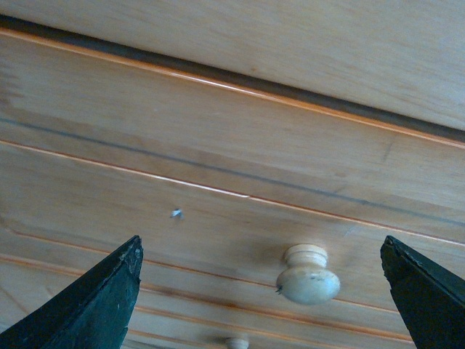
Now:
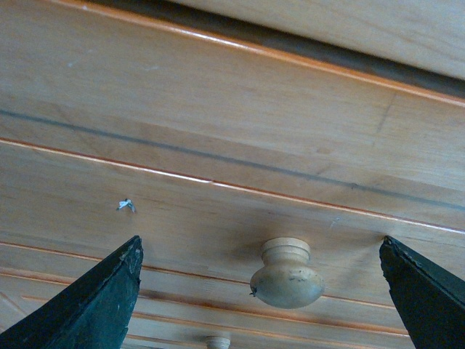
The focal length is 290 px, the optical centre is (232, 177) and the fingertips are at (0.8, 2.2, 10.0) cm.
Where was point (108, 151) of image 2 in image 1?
[170, 171]
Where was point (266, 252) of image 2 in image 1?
[290, 256]
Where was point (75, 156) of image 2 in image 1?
[143, 174]
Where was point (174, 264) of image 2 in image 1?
[207, 266]
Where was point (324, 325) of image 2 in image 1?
[336, 328]
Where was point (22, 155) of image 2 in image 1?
[101, 172]
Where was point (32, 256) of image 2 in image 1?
[85, 255]
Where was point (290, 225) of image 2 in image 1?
[311, 234]
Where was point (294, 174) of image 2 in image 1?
[316, 192]
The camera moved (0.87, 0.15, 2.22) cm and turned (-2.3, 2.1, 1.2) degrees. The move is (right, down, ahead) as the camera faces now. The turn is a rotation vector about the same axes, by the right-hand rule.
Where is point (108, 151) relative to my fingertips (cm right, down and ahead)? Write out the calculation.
In image 1: (170, 171)
Lens distortion: small
Without the rotation = (170, 171) rotated by (2.3, -2.1, -1.2) degrees = (158, 161)
Disparity in x = 158 - 108 = 50 px
Pixels from centre = 158 - 232 = -74 px
Depth = (focal length × move right - pixels from centre × move ahead) / disparity = (290 × 0.87 - (-74) × 2.22) / 50 = (252.3 - (-164.28)) / 50 = 416.58 / 50 = 8.3 cm
Right of the camera = (x - centre x) × depth / focal length = (108 - 232) × 8.3 / 290 = -3.5 cm
Down from the camera = (y - centre y) × depth / focal length = (151 - 177) × 8.3 / 290 = -0.7 cm
From the fingertips = (right, down, depth) - fingertips = (-3.5, -0.7, 8.3) - (0.8, 2.2, 10.0) = (-4.3, -2.9, -1.7) cm
If I closed now, would that point be between the fingertips? no
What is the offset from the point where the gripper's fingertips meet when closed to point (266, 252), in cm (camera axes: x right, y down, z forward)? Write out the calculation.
In image 1: (290, 256)
Lens distortion: small
Without the rotation = (290, 256) rotated by (2.3, -2.1, -1.2) degrees = (280, 242)
Disparity in x = 280 - 266 = 14 px
Pixels from centre = 280 - 232 = 48 px
Depth = (focal length × move right - pixels from centre × move ahead) / disparity = (290 × 0.87 - 48 × 2.22) / 14 = (252.3 - 106.56) / 14 = 145.74 / 14 = 10.4 cm
Right of the camera = (x - centre x) × depth / focal length = (266 - 232) × 10.4 / 290 = 1.2 cm
Down from the camera = (y - centre y) × depth / focal length = (252 - 177) × 10.4 / 290 = 2.7 cm
From the fingertips = (right, down, depth) - fingertips = (1.2, 2.7, 10.4) - (0.8, 2.2, 10.0) = (0.4, 0.5, 0.4) cm
If I closed now, would that point be between the fingertips? yes
